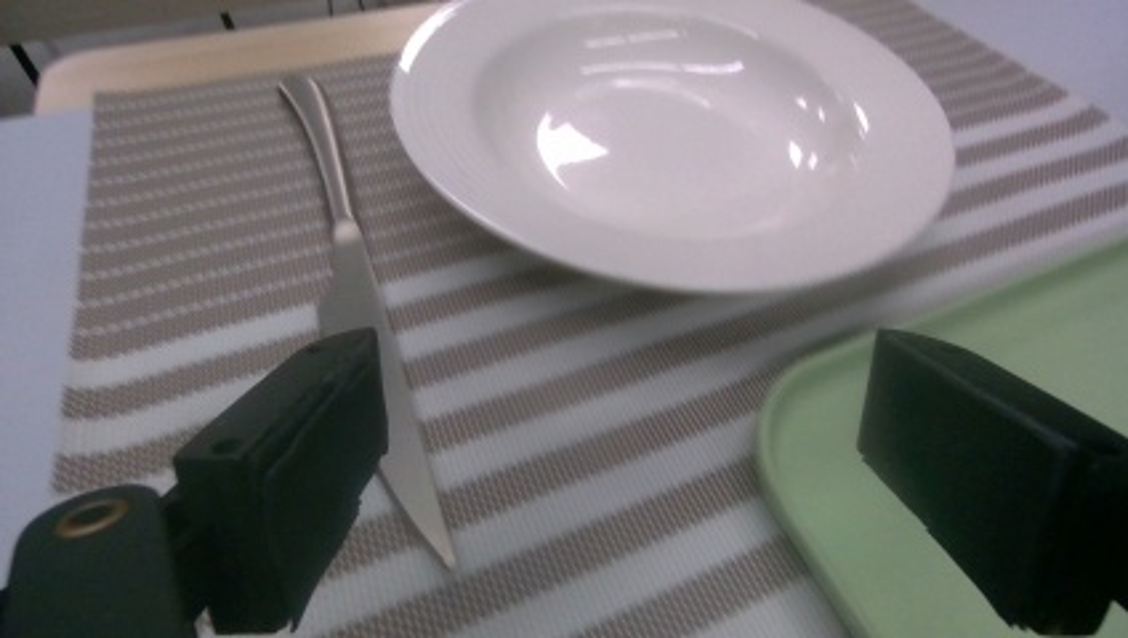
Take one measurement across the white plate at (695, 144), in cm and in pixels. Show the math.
Actual span ≈ 19.1 cm
Edges: (405, 146), (951, 146)
Apparent span = 951 - 405 = 546 px
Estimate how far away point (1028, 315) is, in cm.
19.8
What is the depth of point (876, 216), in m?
0.183
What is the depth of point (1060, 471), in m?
0.063
